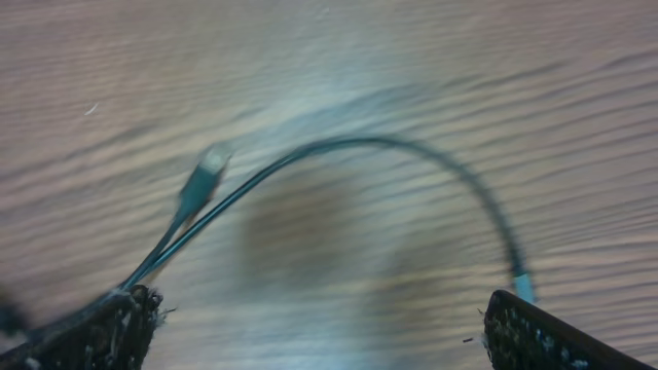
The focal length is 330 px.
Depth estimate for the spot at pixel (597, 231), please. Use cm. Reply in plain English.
The estimated depth of the spot at pixel (597, 231) from the camera is 21.2 centimeters.
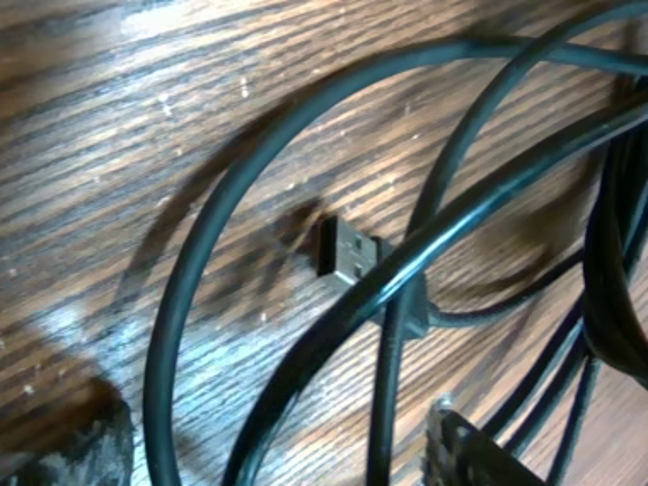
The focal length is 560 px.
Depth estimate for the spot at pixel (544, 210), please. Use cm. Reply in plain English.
The estimated depth of the spot at pixel (544, 210) from the camera is 14.8 centimeters.
